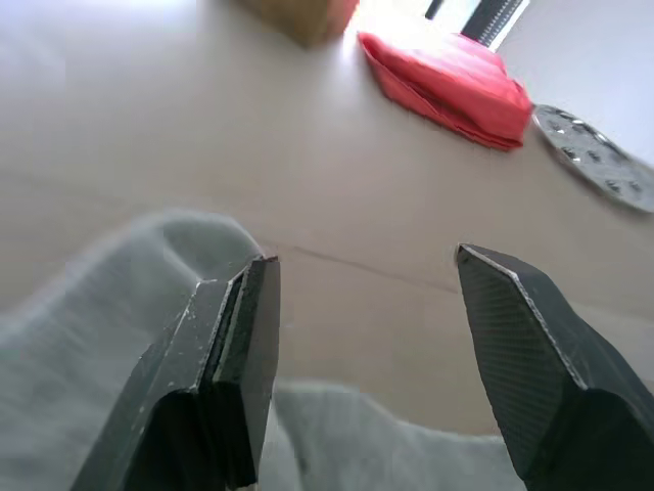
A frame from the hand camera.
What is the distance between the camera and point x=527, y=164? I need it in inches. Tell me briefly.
Around 17.5 in.
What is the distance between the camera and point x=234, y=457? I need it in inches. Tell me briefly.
Around 2.5 in.
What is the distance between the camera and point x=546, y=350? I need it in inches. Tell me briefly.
Around 2.4 in.
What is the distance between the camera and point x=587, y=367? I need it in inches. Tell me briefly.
Around 2.3 in.
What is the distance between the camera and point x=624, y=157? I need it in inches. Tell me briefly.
Around 22.1 in.
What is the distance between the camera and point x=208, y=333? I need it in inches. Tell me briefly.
Around 2.5 in.
